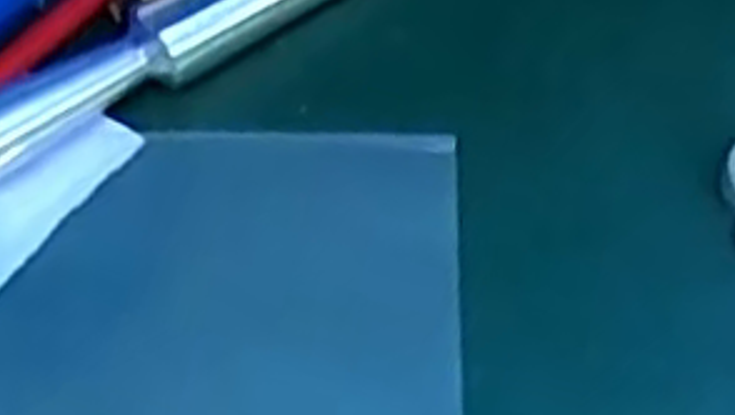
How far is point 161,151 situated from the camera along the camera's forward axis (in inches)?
15.50

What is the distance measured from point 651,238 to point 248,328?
102mm

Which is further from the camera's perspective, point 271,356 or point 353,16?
point 353,16

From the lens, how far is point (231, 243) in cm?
38.3

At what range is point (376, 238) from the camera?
0.38 m

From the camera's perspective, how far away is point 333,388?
36.1 centimetres

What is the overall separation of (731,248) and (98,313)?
15.6cm

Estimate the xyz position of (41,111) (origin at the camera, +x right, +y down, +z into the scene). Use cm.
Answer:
(-8.3, -2.4, 38.3)

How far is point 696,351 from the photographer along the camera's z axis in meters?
0.36

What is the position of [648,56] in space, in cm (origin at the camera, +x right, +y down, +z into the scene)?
(7.6, -4.1, 41.0)

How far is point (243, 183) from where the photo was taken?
0.39m

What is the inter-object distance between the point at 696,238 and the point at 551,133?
46 millimetres

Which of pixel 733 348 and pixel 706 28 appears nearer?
pixel 733 348

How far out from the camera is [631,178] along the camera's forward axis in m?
0.39

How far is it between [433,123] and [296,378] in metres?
0.08

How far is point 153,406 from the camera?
0.36 m

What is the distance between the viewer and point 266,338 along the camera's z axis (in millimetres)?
370

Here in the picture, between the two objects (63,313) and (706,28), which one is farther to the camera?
(706,28)

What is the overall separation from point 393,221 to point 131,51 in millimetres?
81

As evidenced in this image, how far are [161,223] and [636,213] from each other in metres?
0.12

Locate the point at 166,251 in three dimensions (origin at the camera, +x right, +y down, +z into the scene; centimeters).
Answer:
(-5.1, 1.1, 38.2)
